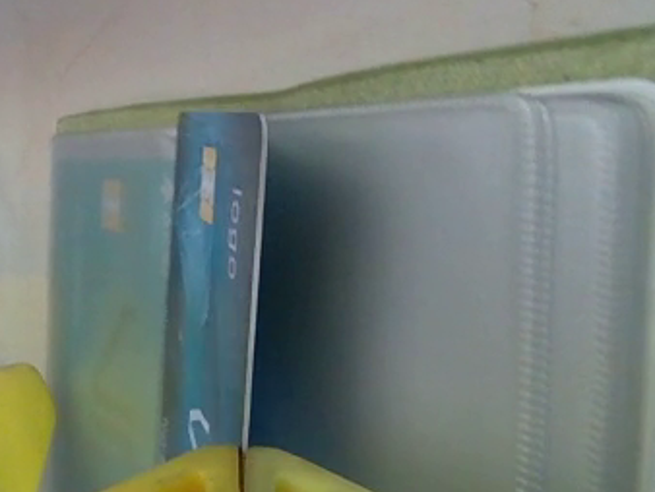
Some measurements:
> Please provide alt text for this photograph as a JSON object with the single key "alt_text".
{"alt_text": "A yellow gripper at a blue card beside translucent plastic sleeves, with another card visible through the plastic."}
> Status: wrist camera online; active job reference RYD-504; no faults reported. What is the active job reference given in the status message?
The active job reference is RYD-504.
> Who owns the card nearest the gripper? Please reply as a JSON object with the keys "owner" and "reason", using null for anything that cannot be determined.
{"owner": null, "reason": "The photograph does not show who owns the card."}
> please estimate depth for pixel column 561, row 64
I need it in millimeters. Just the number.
91
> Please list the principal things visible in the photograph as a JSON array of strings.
["card with printed lettering", "card behind translucent plastic", "translucent plastic sleeves", "green edge behind the sleeves", "yellow gripper fingers", "pale background surface"]
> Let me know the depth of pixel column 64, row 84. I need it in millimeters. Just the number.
184
